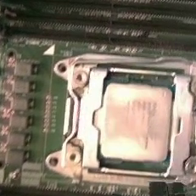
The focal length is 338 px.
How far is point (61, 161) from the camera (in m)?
0.196
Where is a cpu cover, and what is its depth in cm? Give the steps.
Location: (192, 115)
Edge pixels: (130, 185), (141, 57)
Span in pixels = √((141 - 130)² + (185 - 57)²) = 128 px
True span ≈ 7.6 cm
Distance = focal length · true span / span in pixels = 338 · 7.6 / 128 = 20.1 cm
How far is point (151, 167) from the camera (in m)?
0.196
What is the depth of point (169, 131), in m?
0.194
